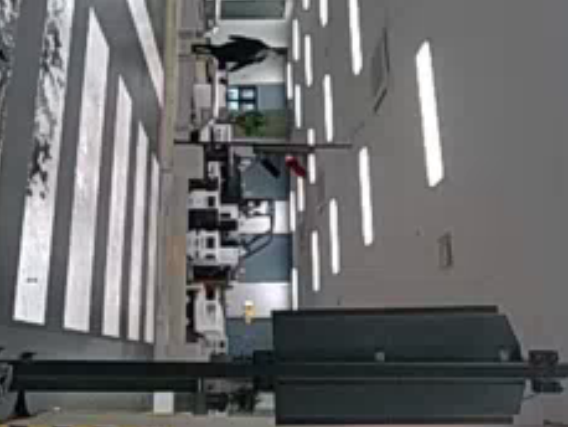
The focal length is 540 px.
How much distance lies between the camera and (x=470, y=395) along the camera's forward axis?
157.1 centimetres

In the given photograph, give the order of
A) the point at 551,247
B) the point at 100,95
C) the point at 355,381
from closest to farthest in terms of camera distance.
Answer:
1. the point at 355,381
2. the point at 551,247
3. the point at 100,95

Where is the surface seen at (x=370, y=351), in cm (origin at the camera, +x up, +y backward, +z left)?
(-39.2, -158.0, -23.8)

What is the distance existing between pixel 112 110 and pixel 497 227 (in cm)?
279.3

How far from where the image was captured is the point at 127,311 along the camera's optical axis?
4.482 m

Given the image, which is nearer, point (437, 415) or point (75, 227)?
point (437, 415)

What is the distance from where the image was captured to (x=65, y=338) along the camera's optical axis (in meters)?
2.945

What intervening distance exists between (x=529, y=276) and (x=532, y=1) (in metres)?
1.512

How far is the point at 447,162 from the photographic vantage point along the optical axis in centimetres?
413.8

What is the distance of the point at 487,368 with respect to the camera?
1553mm

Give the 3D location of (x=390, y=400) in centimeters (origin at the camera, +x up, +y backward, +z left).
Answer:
(-52.5, -156.3, -29.0)

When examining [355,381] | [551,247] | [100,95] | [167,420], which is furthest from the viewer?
[100,95]

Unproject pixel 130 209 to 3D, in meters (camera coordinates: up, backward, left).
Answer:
(0.033, -4.571, 1.349)

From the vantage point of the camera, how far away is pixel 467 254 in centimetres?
381.8

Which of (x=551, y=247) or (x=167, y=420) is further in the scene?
(x=551, y=247)

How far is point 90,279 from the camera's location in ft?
11.215

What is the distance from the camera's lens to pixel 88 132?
3.399 metres

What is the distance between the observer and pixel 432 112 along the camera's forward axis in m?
4.342

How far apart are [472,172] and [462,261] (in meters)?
0.607

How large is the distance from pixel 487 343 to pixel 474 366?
9.4cm

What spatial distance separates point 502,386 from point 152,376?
3.149 feet

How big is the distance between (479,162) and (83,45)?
266.7 cm
